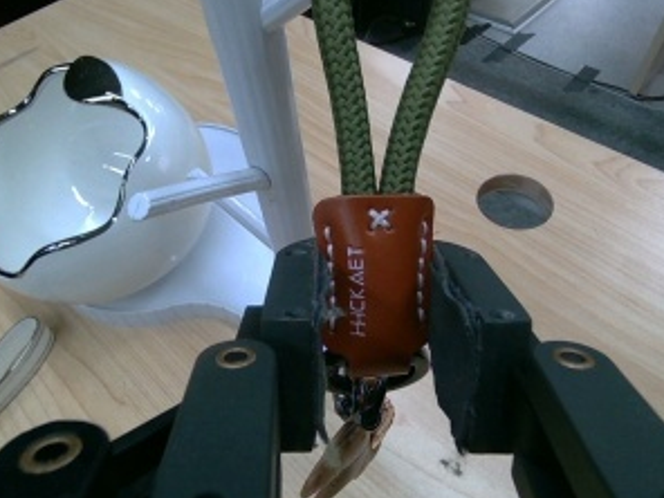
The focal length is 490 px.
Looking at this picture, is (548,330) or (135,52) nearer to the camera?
(548,330)

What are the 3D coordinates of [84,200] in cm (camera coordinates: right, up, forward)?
(-16.3, 3.2, 32.0)

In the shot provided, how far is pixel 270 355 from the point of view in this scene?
0.072 m

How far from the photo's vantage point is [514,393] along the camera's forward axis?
3.03 inches

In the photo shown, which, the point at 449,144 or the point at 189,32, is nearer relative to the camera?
the point at 449,144

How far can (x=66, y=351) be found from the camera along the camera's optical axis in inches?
11.27

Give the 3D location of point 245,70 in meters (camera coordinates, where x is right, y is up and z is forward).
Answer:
(-0.025, 0.051, 0.140)

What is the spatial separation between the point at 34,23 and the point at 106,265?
444mm

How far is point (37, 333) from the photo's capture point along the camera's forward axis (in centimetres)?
27.8

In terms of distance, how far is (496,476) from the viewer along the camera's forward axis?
0.227 m

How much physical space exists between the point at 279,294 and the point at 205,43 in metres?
0.456

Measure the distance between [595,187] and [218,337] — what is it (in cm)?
26.4

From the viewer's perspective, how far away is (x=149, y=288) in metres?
0.290

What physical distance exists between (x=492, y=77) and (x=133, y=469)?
159.6cm

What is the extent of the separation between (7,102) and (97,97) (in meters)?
0.289

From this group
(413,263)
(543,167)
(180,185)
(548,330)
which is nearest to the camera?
(413,263)

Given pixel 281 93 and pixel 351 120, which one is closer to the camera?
pixel 351 120

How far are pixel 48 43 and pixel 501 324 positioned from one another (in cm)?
57.6

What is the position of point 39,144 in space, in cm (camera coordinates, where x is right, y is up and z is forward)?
(-17.9, 6.4, 29.8)

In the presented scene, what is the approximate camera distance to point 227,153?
1.175ft

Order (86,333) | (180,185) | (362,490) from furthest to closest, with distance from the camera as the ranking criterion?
(86,333), (362,490), (180,185)

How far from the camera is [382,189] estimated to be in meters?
0.099

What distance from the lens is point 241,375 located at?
2.65 inches
